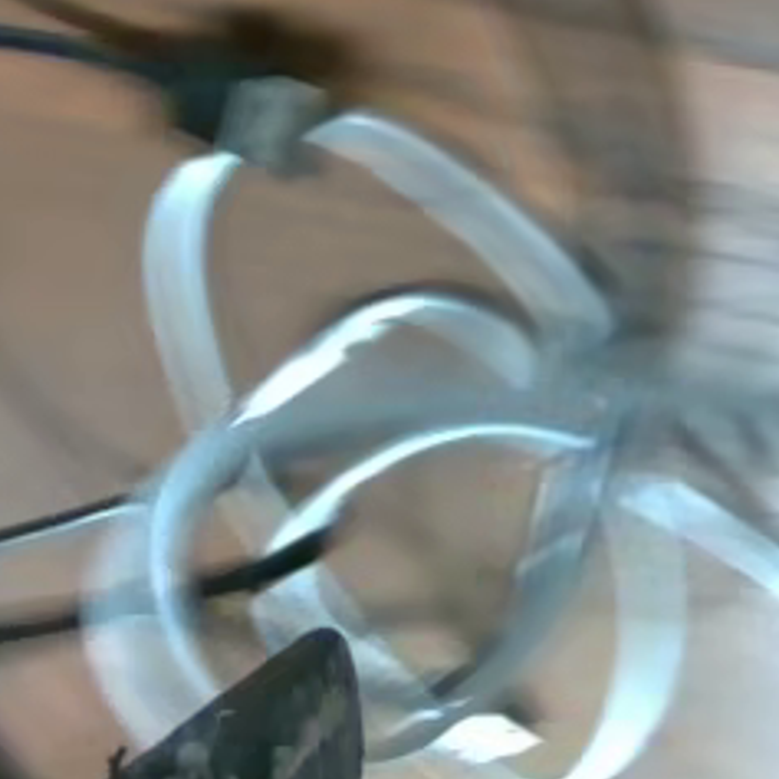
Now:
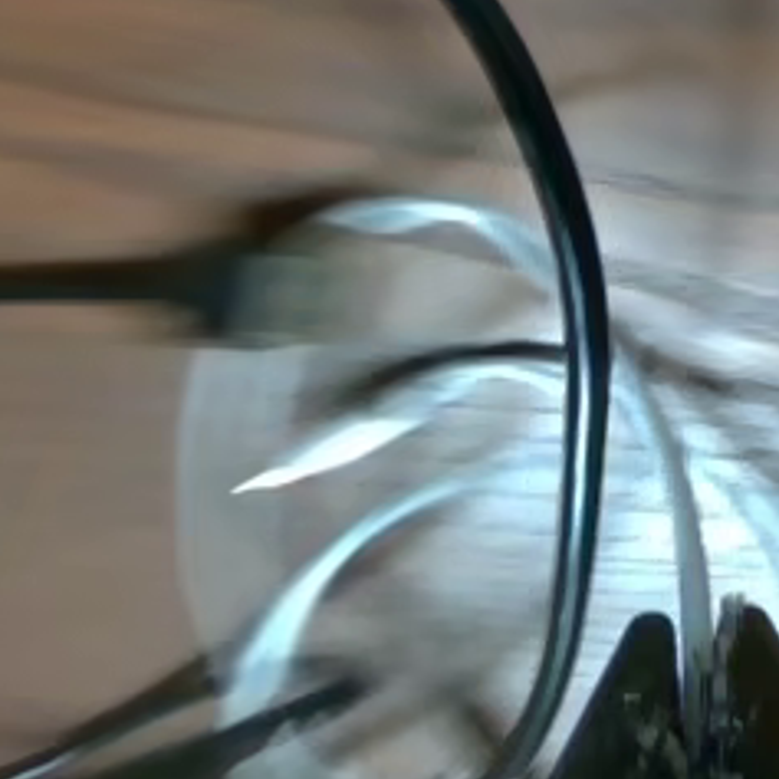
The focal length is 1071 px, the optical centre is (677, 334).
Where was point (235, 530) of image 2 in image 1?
[239, 317]
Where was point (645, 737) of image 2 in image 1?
on the gripper
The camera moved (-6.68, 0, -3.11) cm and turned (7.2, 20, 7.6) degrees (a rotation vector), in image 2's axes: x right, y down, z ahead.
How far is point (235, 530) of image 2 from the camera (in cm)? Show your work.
Match in image 1: (239, 317)
Lens distortion: small
Without the rotation = (239, 317) rotated by (-7.2, -20, -7.6) degrees = (-291, 569)
Parallax in x = -291 - 235 = -526 px
Pixels from centre = -291 - 677 = -968 px
Depth = (focal length * move right - pixels from centre * move ahead) / parallax = (1071 * (-6.68) - (-968) * (-3.11)) / (-526) = (-7154.28 - 3010.48) / (-526) = -10164.76 / (-526) = 19.3 cm
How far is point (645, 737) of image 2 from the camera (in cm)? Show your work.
Match in image 1: it moves with the camera, so can't triangulate
Estimated depth: about 7.3 cm
